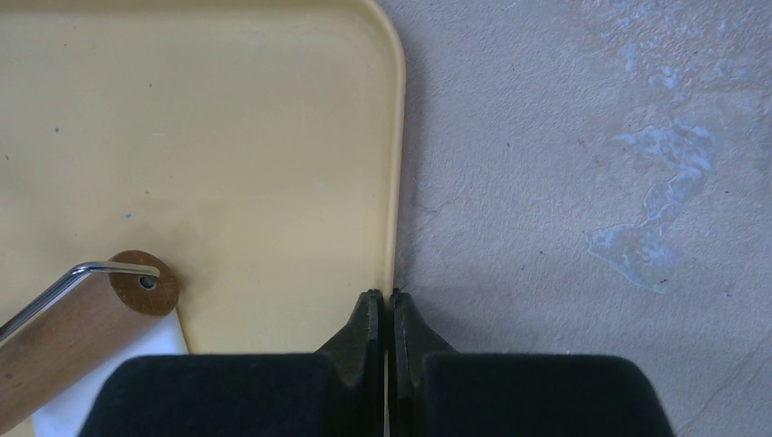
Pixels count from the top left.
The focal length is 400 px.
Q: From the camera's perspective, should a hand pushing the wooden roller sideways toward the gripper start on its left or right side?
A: Left.
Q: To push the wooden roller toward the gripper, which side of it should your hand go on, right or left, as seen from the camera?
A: Left.
